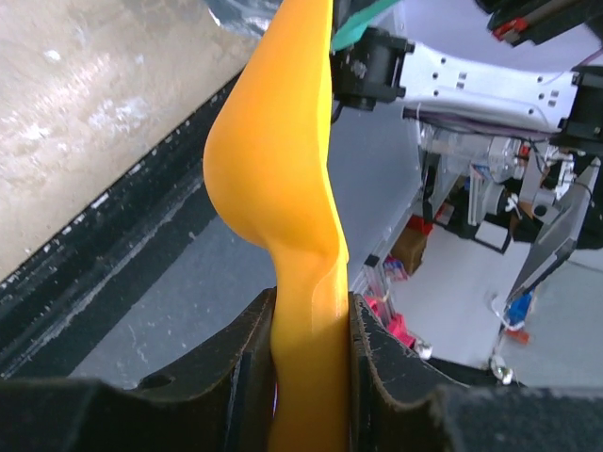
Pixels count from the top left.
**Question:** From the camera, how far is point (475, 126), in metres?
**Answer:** 0.488 metres

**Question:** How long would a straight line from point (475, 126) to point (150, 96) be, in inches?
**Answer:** 14.6 inches

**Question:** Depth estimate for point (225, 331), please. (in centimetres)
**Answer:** 10.2 centimetres

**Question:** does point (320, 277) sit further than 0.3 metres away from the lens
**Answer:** No

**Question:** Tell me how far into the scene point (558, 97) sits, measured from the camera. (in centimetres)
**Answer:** 42.0 centimetres

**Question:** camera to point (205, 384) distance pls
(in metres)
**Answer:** 0.070 metres

